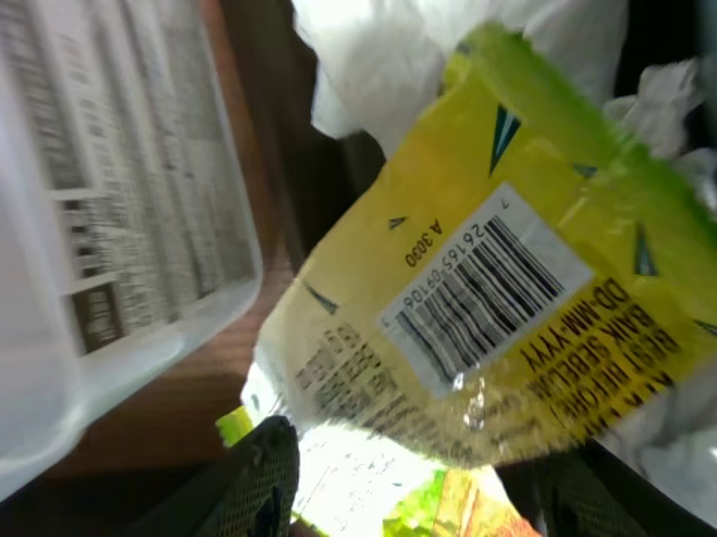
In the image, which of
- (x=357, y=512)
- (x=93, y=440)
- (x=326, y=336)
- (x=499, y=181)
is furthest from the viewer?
(x=93, y=440)

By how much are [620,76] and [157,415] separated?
0.535 feet

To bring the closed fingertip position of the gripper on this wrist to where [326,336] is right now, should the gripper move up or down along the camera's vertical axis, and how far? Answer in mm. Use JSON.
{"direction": "up", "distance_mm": 21}

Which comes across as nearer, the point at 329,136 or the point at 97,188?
the point at 97,188

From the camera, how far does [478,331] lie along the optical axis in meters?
0.075

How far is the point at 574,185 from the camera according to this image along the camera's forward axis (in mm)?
66

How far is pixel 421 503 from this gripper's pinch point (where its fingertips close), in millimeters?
33

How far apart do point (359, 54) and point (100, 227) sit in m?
0.061

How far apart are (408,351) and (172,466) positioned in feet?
0.389

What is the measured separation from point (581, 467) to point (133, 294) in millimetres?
79

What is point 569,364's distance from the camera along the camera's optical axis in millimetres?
69

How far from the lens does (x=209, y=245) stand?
0.112m

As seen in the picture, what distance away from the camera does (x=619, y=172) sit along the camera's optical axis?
0.064m

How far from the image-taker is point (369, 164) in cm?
12.3

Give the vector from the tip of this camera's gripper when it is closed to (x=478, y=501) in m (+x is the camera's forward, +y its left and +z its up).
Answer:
(0.013, -0.018, -0.020)

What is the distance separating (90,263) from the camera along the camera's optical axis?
80 mm

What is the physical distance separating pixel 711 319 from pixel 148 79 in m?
0.106

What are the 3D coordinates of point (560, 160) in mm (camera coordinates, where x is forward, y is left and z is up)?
(66, -29, 15)

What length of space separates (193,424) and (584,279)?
13.5cm

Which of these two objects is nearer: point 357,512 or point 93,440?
point 357,512

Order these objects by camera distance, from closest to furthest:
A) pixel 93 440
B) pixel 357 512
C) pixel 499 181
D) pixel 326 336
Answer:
pixel 499 181, pixel 326 336, pixel 357 512, pixel 93 440

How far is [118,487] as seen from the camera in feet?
0.572

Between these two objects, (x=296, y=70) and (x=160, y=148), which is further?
(x=296, y=70)

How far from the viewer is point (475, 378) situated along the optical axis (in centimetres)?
7.7

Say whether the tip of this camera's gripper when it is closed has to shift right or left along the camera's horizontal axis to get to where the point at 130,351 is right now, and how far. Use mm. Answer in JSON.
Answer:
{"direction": "left", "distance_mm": 48}

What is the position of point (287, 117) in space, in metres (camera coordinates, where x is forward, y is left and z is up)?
(0.126, 0.018, 0.039)

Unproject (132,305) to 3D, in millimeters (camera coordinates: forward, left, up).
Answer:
(88, 39, -6)
